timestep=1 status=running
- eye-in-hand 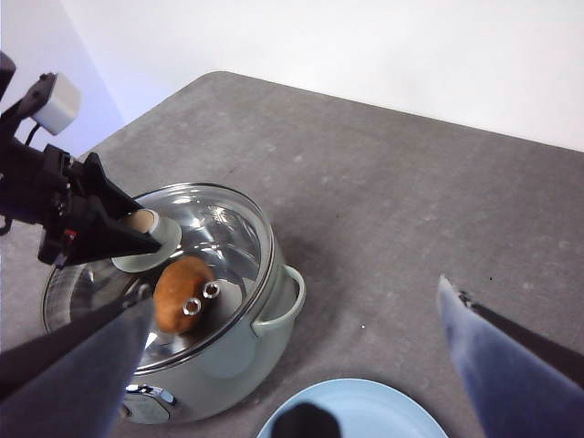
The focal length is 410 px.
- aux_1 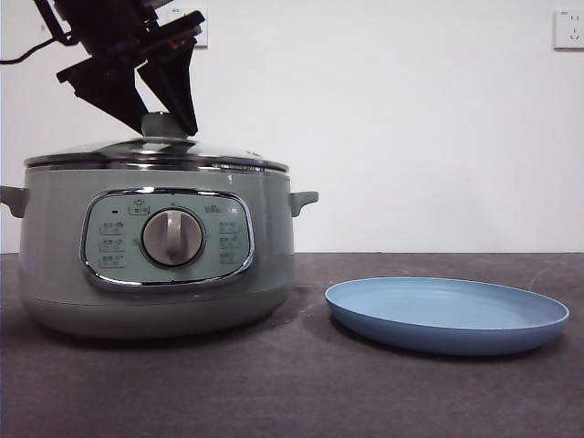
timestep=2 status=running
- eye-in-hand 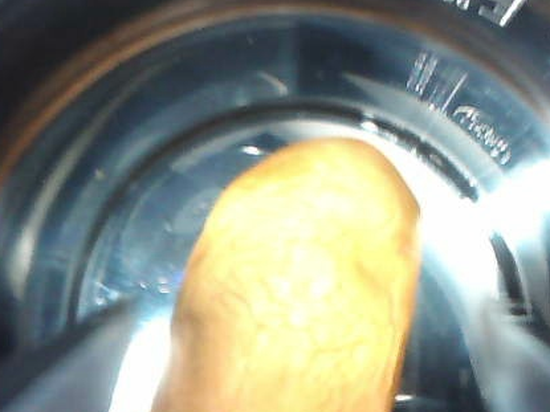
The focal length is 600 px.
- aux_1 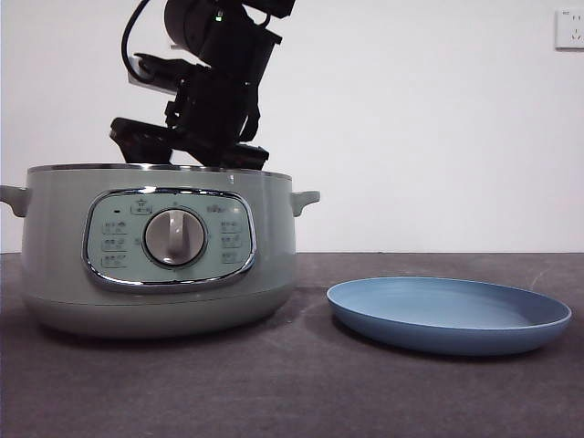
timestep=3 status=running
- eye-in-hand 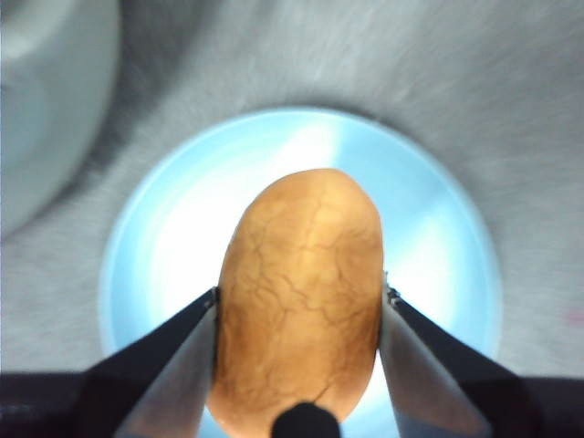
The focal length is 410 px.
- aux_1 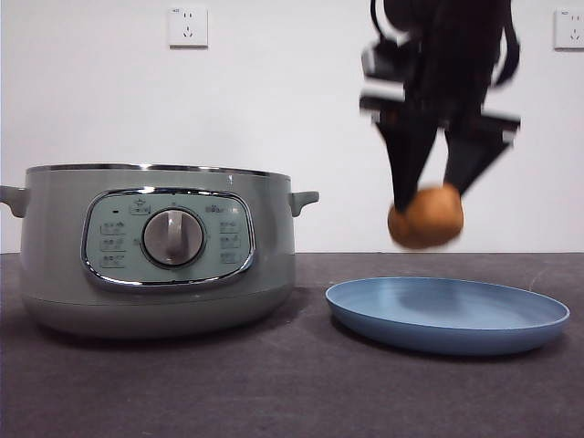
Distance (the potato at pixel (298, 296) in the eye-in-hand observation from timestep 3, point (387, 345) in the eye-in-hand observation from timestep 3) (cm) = 3.1
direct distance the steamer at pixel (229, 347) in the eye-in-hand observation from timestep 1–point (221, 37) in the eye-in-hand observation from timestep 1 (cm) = 79.8
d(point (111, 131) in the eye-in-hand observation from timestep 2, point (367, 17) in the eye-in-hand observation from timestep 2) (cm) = 7.9
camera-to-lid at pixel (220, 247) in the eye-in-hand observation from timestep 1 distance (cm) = 52.3
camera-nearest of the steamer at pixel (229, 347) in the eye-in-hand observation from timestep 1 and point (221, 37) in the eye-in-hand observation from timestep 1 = steamer at pixel (229, 347) in the eye-in-hand observation from timestep 1
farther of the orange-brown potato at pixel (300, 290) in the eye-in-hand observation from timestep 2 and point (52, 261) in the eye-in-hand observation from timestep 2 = point (52, 261) in the eye-in-hand observation from timestep 2
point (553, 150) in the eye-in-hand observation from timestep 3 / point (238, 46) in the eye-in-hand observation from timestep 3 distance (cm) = 18.8
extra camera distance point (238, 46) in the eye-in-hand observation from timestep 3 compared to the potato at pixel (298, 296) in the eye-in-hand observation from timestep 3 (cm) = 13.1
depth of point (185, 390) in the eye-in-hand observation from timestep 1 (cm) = 37.5
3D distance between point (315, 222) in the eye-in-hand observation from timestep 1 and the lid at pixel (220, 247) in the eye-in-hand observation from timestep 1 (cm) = 16.0
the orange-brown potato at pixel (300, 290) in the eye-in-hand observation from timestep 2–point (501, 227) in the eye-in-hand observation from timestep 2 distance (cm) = 10.0
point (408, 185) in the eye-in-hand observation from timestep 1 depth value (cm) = 64.2
